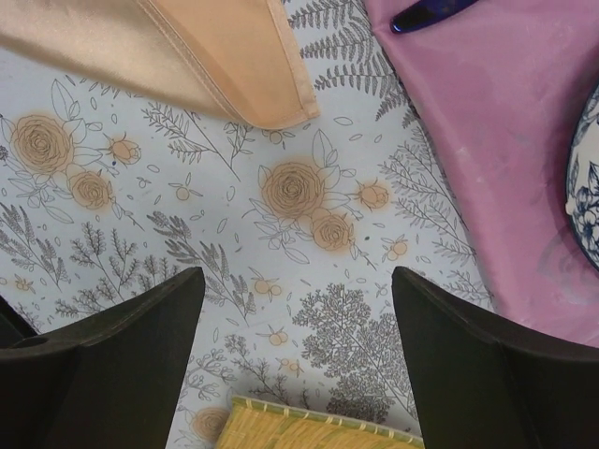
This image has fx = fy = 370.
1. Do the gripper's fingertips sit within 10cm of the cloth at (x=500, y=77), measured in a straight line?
No
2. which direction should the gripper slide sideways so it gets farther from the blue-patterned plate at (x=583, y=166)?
left
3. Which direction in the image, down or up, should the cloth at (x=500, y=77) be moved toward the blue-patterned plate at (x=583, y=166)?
down
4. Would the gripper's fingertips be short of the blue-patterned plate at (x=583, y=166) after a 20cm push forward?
No
